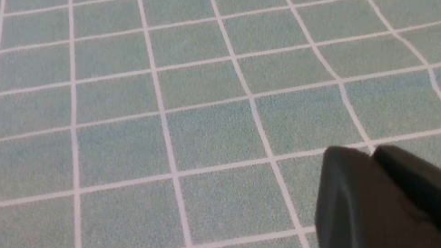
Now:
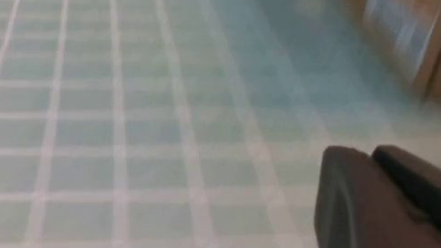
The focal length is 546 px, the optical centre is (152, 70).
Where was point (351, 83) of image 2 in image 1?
out of view
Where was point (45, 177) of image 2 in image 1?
[70, 68]
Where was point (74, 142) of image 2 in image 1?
[95, 30]
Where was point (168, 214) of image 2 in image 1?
[199, 87]
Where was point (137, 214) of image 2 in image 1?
[168, 91]
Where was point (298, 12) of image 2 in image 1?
out of view
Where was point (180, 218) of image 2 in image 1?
[212, 89]
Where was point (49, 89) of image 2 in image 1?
out of view
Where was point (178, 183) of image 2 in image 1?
[206, 55]
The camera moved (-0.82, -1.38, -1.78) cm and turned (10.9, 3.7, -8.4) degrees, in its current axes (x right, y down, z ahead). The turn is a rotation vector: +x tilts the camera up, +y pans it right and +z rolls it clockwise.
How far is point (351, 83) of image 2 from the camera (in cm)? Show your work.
Match in image 1: out of view, so can't triangulate
Depth ≈ 43.3 cm
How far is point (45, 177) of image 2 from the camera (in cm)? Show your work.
Match in image 1: (70, 68)
Lens distortion: small
Corrected for the turn = (70, 68) rotated by (-10.9, -3.7, 8.4) degrees = (25, 158)
Parallax in x = 25 - 45 = -20 px
Pixels from centre = 25 - 152 = -127 px
Depth = (focal length * move right - pixels from centre * move ahead) / parallax = (546 * (-0.82) - (-127) * (-1.78)) / (-20) = (-447.72 - 226.06) / (-20) = -673.78 / (-20) = 33.7 cm
